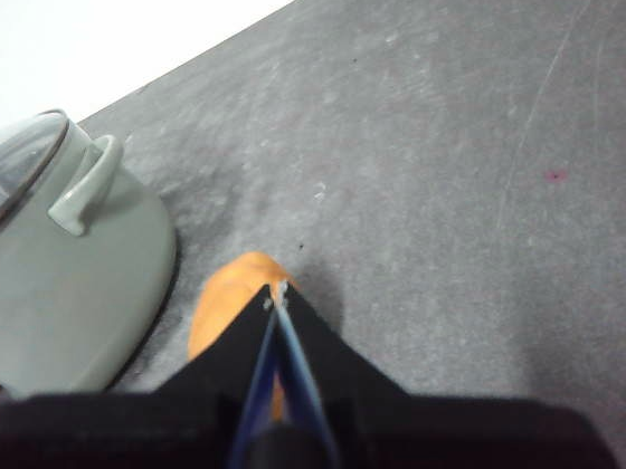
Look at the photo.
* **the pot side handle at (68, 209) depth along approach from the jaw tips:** 16.6 cm.
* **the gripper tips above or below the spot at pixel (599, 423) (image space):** Above.
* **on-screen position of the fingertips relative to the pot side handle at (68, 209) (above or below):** Below.
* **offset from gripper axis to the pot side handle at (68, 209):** Left 12.5 cm, down 4.3 cm.
